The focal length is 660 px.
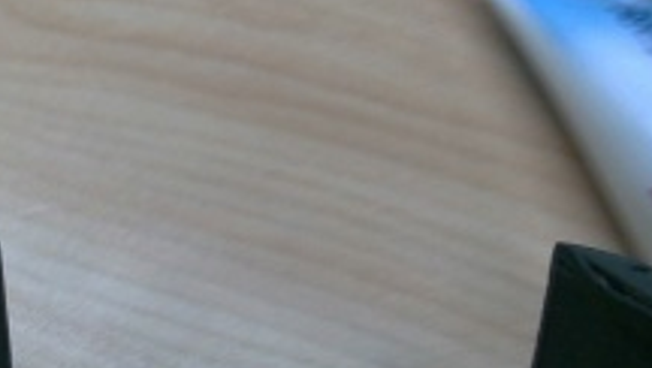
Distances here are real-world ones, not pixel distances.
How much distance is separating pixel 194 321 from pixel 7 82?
74 millimetres

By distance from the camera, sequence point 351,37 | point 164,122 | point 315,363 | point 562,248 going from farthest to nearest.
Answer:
point 351,37 → point 164,122 → point 315,363 → point 562,248

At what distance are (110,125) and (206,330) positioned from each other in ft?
0.17

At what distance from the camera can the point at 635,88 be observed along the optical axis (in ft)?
0.47

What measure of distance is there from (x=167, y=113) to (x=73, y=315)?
52 millimetres

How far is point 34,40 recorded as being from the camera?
15.2cm

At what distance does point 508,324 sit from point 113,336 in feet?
0.25

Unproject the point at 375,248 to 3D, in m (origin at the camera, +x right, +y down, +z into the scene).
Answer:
(0.010, 0.013, 0.135)

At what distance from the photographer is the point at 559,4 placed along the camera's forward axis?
0.532ft

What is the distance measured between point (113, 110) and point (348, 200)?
0.06 meters

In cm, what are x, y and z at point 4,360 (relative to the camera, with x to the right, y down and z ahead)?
(-4.3, 2.4, 8.2)

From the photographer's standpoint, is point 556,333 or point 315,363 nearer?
point 556,333

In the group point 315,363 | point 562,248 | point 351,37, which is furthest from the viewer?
point 351,37

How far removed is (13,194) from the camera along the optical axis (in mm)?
128

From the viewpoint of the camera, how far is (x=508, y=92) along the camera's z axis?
0.545 ft

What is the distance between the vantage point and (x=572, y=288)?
0.09 metres

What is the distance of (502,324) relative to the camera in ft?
0.43

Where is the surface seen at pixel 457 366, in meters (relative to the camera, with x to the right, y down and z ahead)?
(0.024, 0.034, 0.125)

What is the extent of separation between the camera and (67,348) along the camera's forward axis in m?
0.11

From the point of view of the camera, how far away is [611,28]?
0.16 m

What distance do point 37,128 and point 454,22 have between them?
0.11 metres

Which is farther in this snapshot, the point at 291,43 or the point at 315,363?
the point at 291,43

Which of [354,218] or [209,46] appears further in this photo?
[209,46]
